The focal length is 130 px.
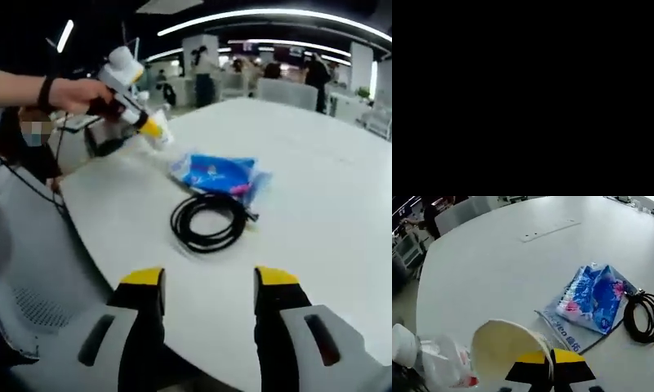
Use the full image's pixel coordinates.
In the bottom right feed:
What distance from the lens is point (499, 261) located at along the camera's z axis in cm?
35.8

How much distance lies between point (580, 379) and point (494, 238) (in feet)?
1.634

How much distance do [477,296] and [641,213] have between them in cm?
144.0

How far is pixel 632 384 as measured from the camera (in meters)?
0.114

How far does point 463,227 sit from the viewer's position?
654 millimetres

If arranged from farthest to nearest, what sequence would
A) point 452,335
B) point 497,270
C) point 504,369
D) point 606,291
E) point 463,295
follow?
point 497,270
point 463,295
point 452,335
point 606,291
point 504,369

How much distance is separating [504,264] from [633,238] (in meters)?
0.532

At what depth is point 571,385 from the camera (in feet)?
0.187

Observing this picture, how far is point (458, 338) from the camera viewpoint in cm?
24.2

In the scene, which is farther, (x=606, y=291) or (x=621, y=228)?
(x=621, y=228)

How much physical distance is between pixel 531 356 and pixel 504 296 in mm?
195

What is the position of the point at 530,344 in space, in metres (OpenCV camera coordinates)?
(0.006, 0.050, 0.119)

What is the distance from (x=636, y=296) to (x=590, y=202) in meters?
0.885

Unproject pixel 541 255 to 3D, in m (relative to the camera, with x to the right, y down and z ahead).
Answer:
(0.048, -0.107, 0.343)

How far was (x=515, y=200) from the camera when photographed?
2.547 metres

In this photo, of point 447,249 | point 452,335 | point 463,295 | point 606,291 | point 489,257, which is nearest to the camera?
point 606,291

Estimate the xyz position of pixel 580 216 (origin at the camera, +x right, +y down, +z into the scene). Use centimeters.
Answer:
(26.1, -38.7, 49.6)

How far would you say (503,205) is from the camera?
2650 mm

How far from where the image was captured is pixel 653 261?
258 mm

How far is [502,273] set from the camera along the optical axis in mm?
325

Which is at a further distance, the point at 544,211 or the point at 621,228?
the point at 544,211

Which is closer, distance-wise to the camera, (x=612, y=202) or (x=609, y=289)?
(x=609, y=289)

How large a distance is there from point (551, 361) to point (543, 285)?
20.5 cm
